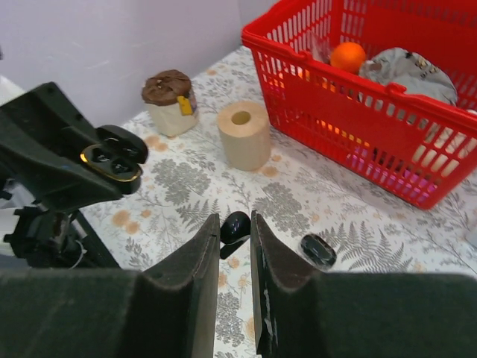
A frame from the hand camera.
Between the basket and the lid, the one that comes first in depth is the basket.
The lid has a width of 114 millimeters.
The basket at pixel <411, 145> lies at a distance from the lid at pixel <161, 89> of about 512 millimeters.
